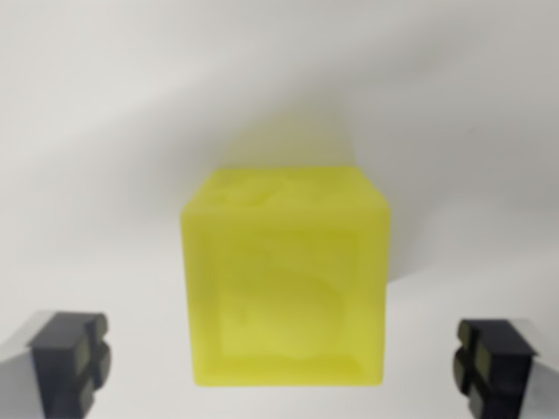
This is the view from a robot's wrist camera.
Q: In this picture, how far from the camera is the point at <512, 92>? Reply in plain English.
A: 0.155 meters.
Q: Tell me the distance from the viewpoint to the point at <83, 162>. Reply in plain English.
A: Roughly 0.163 meters from the viewpoint.
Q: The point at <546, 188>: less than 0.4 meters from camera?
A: yes
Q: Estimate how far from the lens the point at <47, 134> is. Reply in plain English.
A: Estimated at 0.160 meters.
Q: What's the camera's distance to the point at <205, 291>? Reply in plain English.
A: Estimated at 0.120 meters.
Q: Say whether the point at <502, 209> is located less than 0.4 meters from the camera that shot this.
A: yes
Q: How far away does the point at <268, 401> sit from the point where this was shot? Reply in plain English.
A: 0.189 meters or so.
